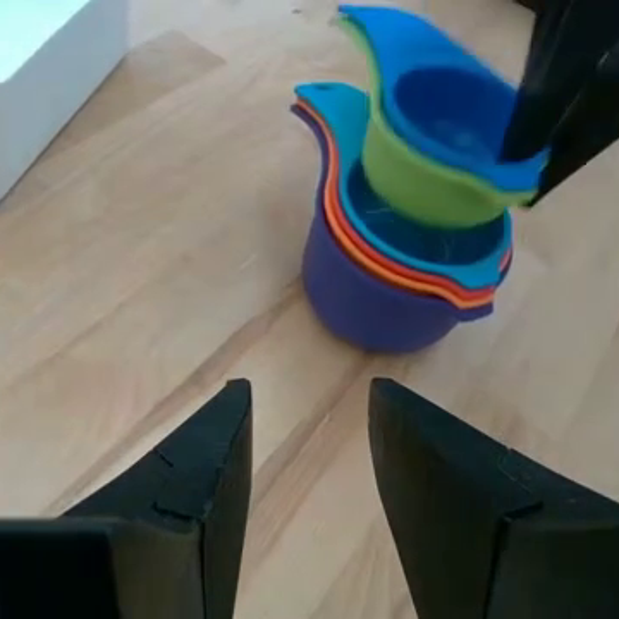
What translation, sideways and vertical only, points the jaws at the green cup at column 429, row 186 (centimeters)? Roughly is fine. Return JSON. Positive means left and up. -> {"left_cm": -5, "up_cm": 3}
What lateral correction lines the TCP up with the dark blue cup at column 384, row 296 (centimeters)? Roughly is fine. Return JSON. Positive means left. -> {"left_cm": -4}
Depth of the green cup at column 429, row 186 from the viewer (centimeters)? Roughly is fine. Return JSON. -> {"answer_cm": 19}
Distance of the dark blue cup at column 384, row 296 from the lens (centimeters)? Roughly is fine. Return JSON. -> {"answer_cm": 21}
